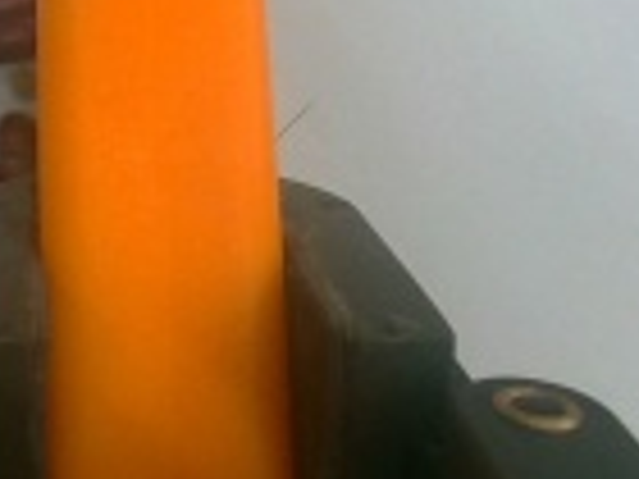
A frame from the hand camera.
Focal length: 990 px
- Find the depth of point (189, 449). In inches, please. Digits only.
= 3.2
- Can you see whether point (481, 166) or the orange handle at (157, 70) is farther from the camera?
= point (481, 166)
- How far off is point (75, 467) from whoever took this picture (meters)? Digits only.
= 0.079
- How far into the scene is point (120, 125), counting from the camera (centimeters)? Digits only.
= 7.9
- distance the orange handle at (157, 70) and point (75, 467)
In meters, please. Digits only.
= 0.033
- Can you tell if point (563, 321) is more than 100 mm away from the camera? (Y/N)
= Y
